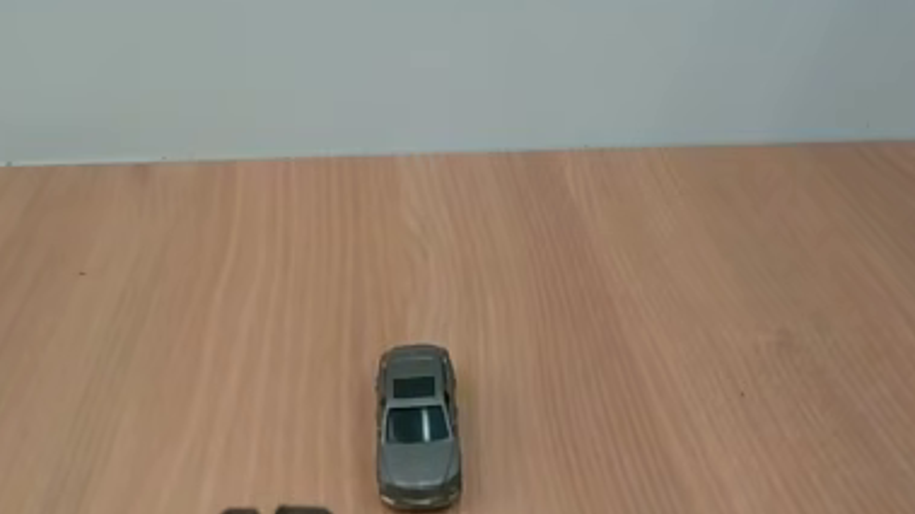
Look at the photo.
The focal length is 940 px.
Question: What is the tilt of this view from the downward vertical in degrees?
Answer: 57 deg

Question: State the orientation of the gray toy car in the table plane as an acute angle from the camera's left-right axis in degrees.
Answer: 87 deg

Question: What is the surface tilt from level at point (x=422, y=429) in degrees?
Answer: 22 deg

